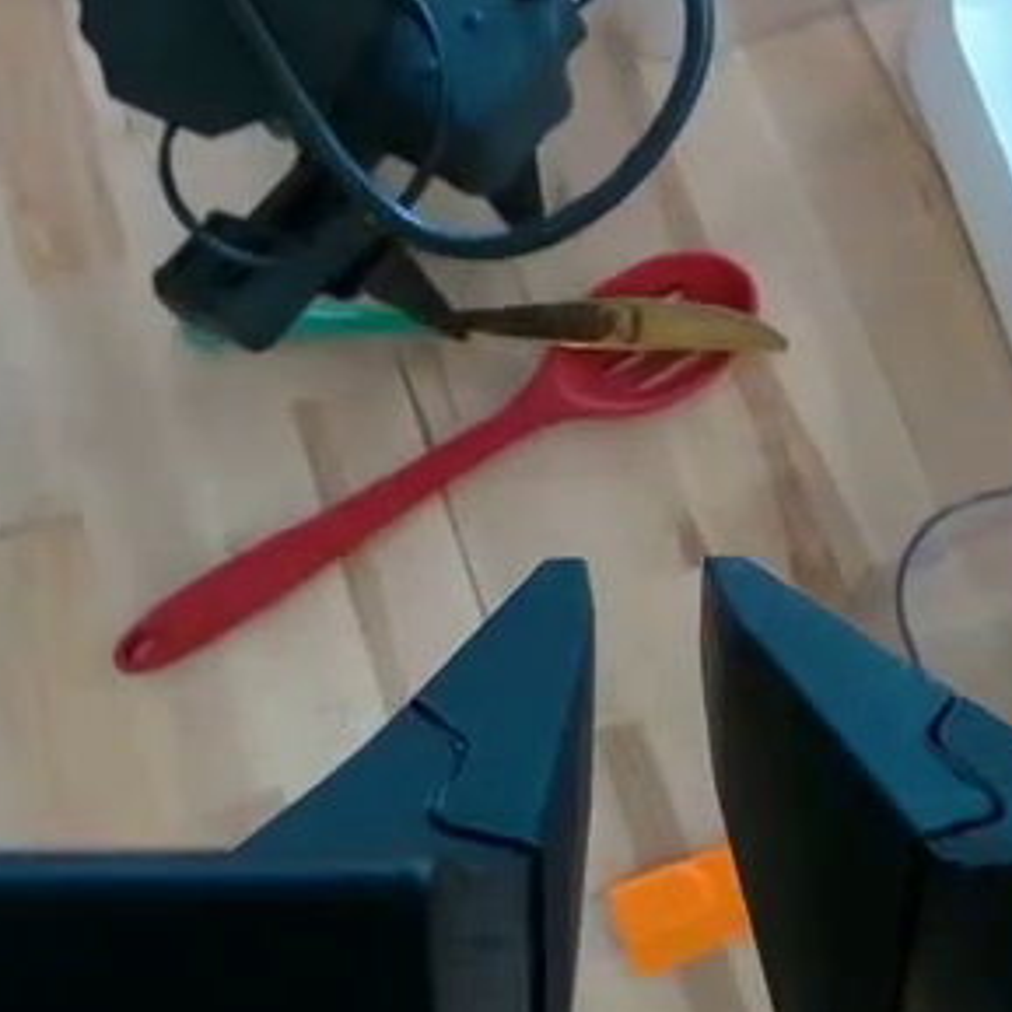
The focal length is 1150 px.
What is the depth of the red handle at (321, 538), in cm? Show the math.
Physical size ≈ 18.1 cm
Edge pixels: (117, 663), (544, 402)
Size in pixels = sqrt((544 - 117)^2 + (663 - 402)^2) = 500 px
Distance from the camera = focal length * physical size / size in pixels = 1150 * 18.1 / 500 = 41.6 cm
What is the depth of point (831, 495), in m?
0.432
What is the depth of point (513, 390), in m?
0.441
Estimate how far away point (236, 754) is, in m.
0.414
